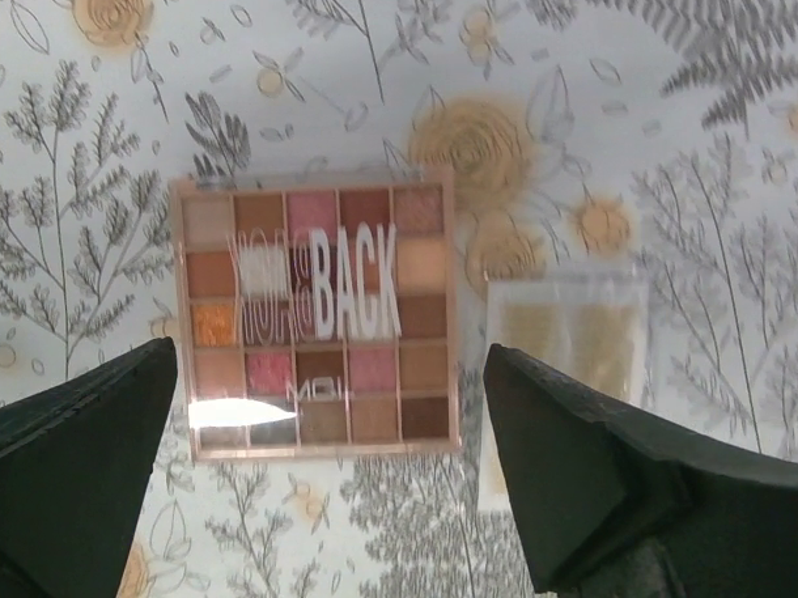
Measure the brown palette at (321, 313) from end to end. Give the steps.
Real size ≈ 10.2 cm
Opposite edges: (180, 320), (455, 308)
Apparent size = √((455 - 180)² + (320 - 308)²) = 275 px
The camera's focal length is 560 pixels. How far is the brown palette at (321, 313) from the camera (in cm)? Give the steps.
Distance from the camera = focal length · real size / apparent size = 560 · 10.2 / 275 = 20.8 cm
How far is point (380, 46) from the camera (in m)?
0.202
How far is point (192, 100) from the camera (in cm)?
20.7
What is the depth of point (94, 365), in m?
0.220
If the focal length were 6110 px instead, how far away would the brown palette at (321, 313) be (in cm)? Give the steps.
Distance from the camera = focal length · real size / apparent size = 6110 · 10.2 / 275 = 226.6 cm
